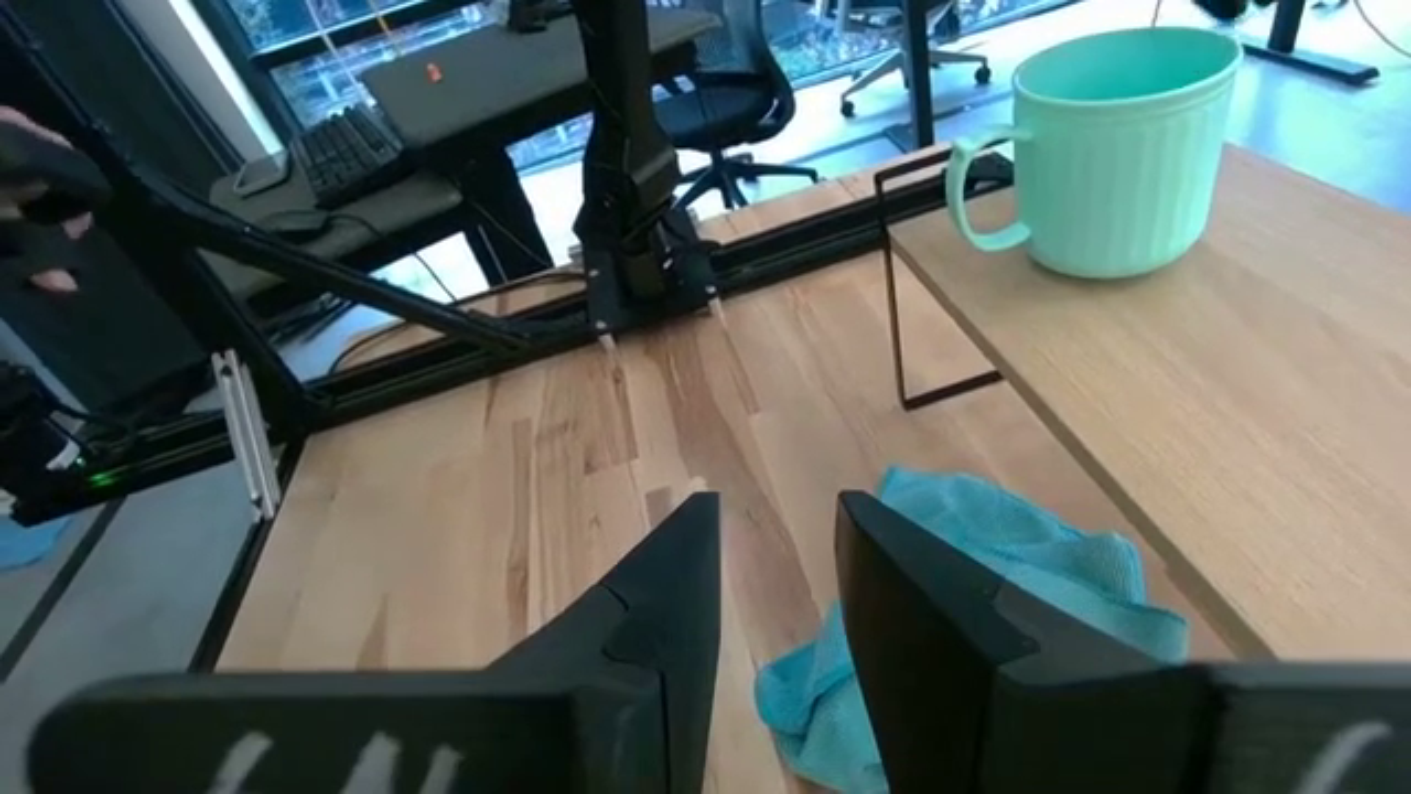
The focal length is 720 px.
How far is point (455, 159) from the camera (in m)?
0.96
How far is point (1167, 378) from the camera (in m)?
0.28
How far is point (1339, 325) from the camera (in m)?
0.28
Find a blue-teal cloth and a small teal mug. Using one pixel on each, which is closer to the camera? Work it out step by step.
Blue-teal cloth: pixel (1074, 565), depth ≈ 36.8 cm
Small teal mug: pixel (1094, 162), depth ≈ 30.1 cm
Comparison: 30.1 < 36.8
Closer to the camera: small teal mug
